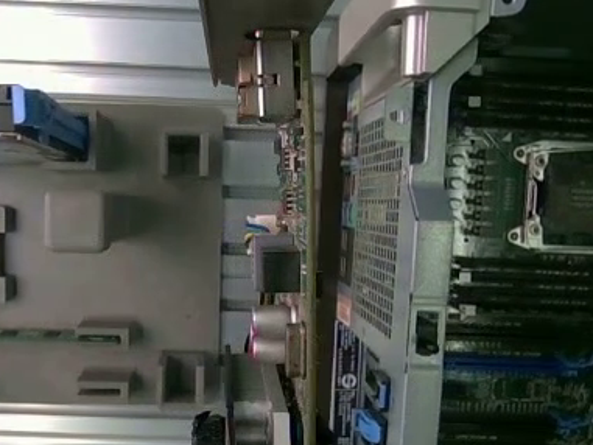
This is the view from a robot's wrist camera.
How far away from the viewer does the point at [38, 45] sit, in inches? 16.1 in
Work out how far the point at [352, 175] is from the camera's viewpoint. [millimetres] 396 mm
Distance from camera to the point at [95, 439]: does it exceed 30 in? No
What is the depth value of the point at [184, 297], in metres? 0.420 m
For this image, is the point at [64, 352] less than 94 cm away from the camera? Yes
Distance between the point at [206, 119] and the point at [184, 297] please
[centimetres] 12.4 cm
